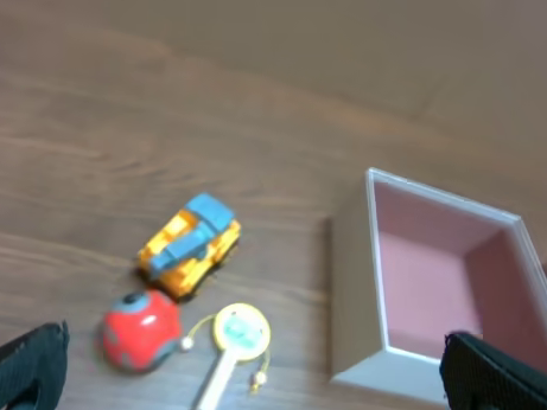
> Ranked by vertical place in the image, with rank 1 nearest the top edge, which of the red ball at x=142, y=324 or the yellow toy truck has the higher-numbered rank?
Options: the yellow toy truck | the red ball
the red ball
> Which image direction, right or left, takes a centred tool toward the red ball?
Options: right | left
left
